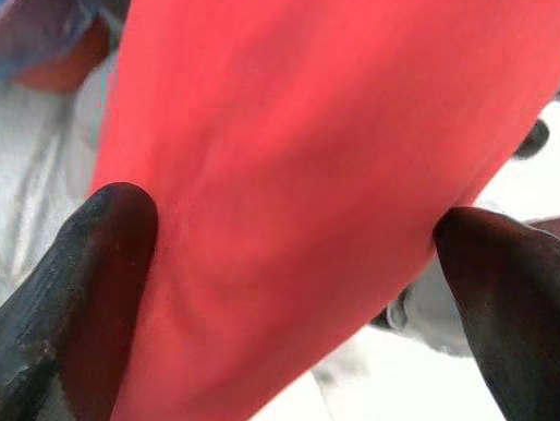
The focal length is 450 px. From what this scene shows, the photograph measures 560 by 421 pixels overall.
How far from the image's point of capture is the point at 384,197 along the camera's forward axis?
0.083 metres

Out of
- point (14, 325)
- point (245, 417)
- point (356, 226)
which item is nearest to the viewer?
point (14, 325)

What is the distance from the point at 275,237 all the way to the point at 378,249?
2.2 cm

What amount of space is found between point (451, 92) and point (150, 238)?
6.3 cm

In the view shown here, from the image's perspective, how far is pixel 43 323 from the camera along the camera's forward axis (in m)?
0.056

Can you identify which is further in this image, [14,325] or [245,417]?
[245,417]

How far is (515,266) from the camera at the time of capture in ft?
0.243

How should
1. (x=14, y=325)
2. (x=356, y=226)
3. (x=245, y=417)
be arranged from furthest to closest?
(x=245, y=417) > (x=356, y=226) > (x=14, y=325)

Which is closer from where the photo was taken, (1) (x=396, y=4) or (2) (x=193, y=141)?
(1) (x=396, y=4)

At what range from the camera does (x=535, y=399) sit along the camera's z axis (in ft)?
0.227

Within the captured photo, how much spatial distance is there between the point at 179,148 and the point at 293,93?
3.1 cm

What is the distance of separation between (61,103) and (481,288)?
33.03 inches

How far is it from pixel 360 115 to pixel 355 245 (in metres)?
0.027

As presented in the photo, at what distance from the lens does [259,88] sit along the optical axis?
0.255 feet

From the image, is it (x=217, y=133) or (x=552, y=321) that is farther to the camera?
(x=217, y=133)

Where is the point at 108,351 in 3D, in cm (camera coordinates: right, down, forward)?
(-2.8, 2.3, 7.2)

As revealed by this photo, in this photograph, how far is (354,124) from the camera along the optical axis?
0.074 meters

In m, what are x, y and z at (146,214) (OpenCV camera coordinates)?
(-0.027, 0.001, 0.087)

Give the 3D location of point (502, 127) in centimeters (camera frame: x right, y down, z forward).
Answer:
(4.2, -1.6, 8.4)

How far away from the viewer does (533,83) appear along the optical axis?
80 millimetres

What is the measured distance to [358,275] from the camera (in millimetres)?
91

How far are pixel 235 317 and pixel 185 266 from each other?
15 mm

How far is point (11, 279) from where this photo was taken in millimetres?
751
